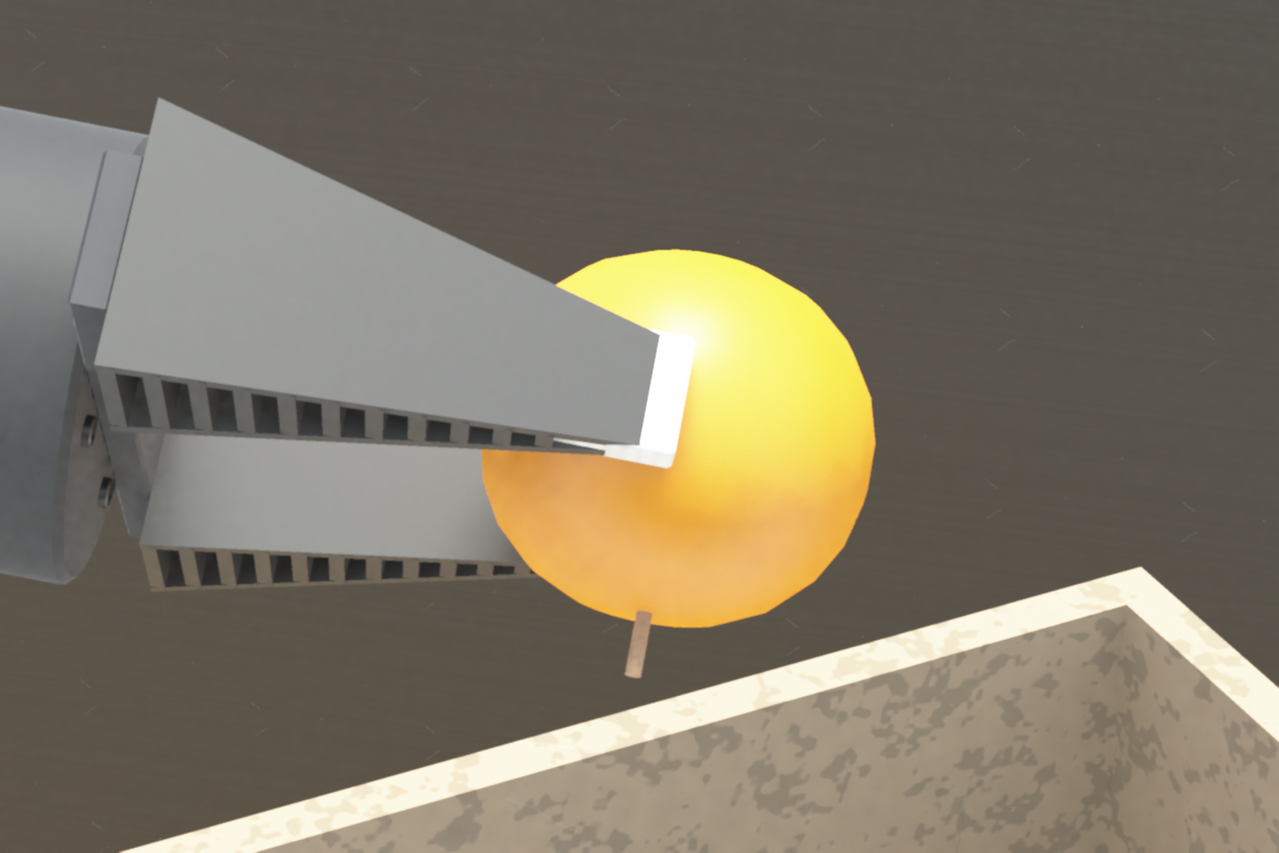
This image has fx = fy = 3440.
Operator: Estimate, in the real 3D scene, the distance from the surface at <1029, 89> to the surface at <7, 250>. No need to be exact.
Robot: Around 376 millimeters.
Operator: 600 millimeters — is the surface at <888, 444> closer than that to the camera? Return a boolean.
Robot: False
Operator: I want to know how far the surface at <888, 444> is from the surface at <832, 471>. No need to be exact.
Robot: Around 364 millimeters.
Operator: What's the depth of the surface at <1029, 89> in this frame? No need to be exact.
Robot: Around 829 millimeters.
